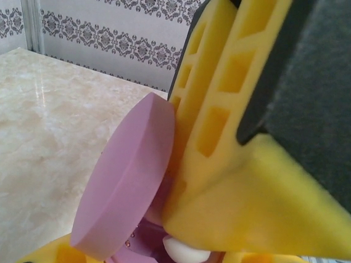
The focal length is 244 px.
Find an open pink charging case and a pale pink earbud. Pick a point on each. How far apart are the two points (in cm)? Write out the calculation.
Open pink charging case: pixel (124, 185), depth ≈ 5.0 cm
Pale pink earbud: pixel (185, 251), depth ≈ 6.4 cm
Offset in the image plane ≈ 2.4 cm
Depth offset = 6.4 - 5.0 = 1.4 cm
Distance = √(offset in the image plane² + depth offset²) = √(2.4² + 1.4²) = 2.8 cm
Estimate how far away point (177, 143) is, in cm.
6.5
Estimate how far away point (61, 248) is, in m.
0.070
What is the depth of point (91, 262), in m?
0.062
